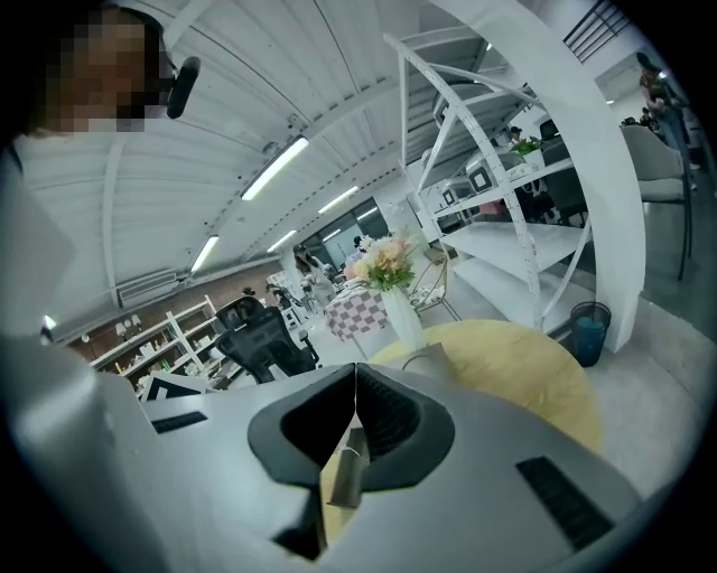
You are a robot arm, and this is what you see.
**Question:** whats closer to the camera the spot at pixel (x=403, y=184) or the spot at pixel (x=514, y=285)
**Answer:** spot at pixel (x=514, y=285)

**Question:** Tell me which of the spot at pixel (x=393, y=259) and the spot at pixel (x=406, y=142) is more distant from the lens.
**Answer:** spot at pixel (x=406, y=142)

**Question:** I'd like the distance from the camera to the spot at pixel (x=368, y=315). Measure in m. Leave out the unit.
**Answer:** 1.37

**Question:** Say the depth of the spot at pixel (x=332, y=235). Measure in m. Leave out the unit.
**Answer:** 4.57

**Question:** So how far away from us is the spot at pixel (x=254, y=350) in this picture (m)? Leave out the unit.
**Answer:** 1.03

